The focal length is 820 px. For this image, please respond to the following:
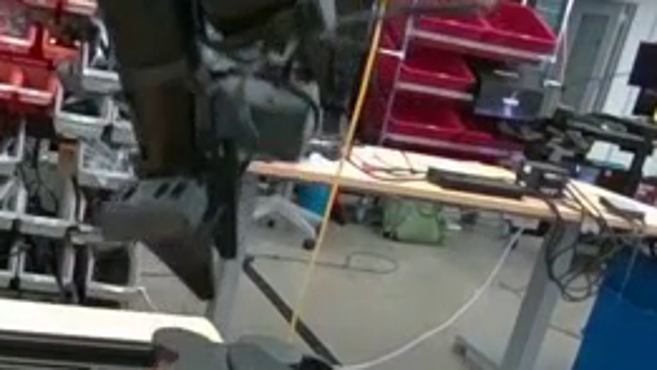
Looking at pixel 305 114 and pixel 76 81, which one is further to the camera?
pixel 76 81

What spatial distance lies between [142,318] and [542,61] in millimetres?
4918

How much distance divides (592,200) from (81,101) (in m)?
1.696

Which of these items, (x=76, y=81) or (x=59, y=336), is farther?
(x=76, y=81)

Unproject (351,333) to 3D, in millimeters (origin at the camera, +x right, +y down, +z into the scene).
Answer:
(78, 606, 3383)

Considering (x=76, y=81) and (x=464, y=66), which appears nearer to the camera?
(x=76, y=81)

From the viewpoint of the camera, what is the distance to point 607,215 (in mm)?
2793

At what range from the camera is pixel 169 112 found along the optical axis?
1.567ft

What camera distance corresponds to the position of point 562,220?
2.751 m

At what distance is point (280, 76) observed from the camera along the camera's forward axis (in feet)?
1.604

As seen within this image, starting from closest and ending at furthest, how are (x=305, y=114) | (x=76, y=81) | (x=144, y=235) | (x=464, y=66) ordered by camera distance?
1. (x=144, y=235)
2. (x=305, y=114)
3. (x=76, y=81)
4. (x=464, y=66)

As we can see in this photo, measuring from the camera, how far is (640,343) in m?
3.204

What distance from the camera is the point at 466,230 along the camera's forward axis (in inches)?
214.62

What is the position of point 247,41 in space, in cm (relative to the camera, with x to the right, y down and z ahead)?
(-4.7, -8.1, 46.7)

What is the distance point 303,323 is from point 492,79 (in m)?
2.490

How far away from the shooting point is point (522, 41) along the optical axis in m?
5.352

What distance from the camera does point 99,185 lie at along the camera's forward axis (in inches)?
86.38

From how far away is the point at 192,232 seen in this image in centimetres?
44.1

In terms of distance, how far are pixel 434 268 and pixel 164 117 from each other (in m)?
4.177

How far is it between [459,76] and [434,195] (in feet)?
9.347

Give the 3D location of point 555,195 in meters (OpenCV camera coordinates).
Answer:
(0.700, 0.038, 2.834)

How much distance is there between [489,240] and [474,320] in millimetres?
1583

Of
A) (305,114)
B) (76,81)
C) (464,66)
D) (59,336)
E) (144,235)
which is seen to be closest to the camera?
(144,235)
